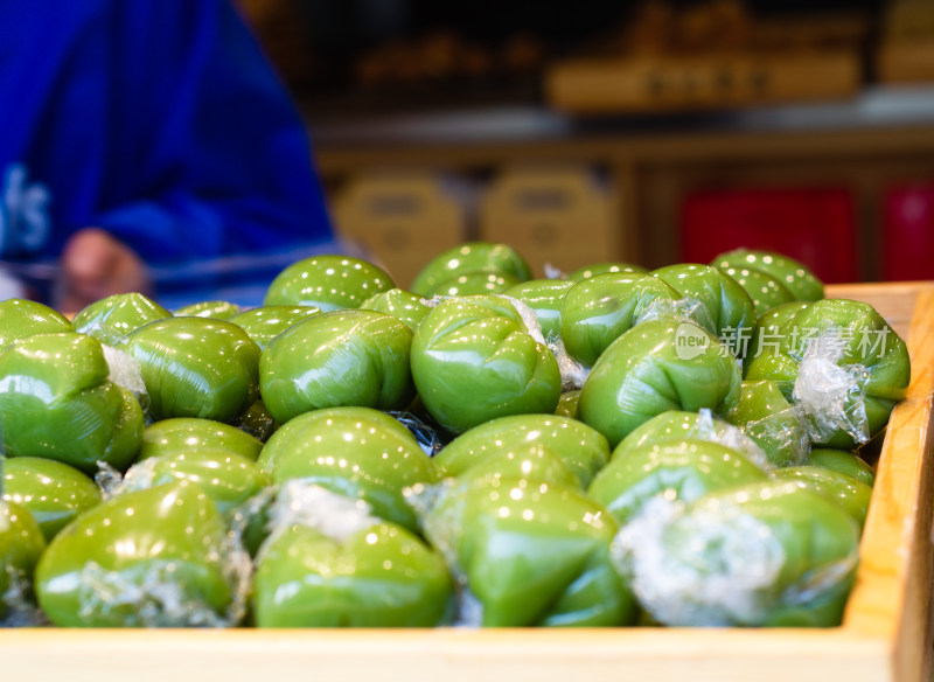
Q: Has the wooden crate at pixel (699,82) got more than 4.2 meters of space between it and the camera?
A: no
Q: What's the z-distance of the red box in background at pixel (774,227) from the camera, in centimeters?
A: The camera is 266 centimeters from the red box in background at pixel (774,227).
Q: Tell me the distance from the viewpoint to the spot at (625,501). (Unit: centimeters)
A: I'd say 124 centimeters.
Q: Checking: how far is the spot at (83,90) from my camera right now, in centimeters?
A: I'd estimate 210 centimeters.
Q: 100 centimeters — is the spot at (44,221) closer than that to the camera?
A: no
